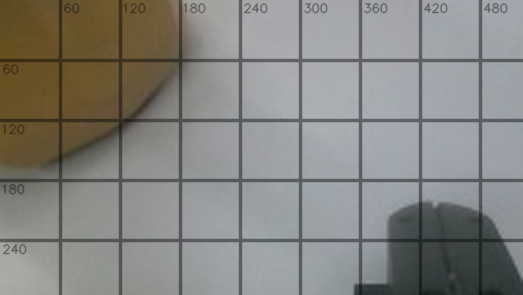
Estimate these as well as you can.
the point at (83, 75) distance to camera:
0.14 meters
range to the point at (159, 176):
0.15 meters
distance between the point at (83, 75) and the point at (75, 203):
0.03 meters
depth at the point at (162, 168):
0.15 meters
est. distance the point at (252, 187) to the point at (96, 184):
0.04 meters
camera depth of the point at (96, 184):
0.15 meters
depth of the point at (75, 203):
0.15 meters
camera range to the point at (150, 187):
0.15 meters
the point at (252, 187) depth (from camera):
0.14 meters
